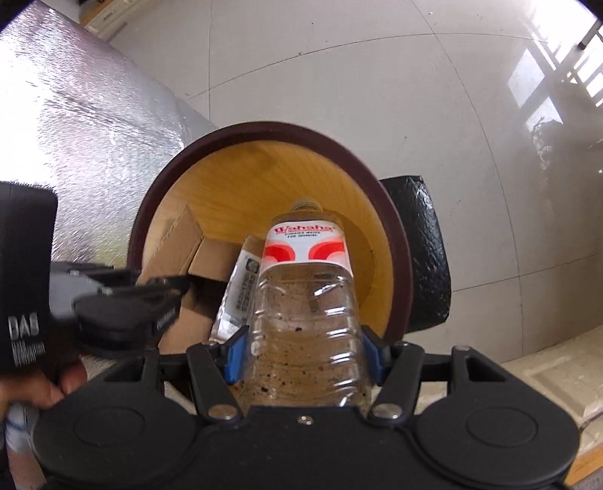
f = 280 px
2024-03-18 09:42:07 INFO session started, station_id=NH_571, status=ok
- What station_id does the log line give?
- NH_571
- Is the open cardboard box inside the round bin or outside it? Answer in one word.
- Inside
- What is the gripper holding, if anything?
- A clear plastic bottle
- Which is nearer in depth, the spot at pixel x=485, y=374 or the spot at pixel x=144, y=130?
- the spot at pixel x=485, y=374
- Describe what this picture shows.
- A black gripper holds a clear plastic bottle above a round bin with a cardboard box in it, on a shiny tiled floor.
- closer one? the spot at pixel x=205, y=65 / the point @ x=422, y=245
- the point @ x=422, y=245
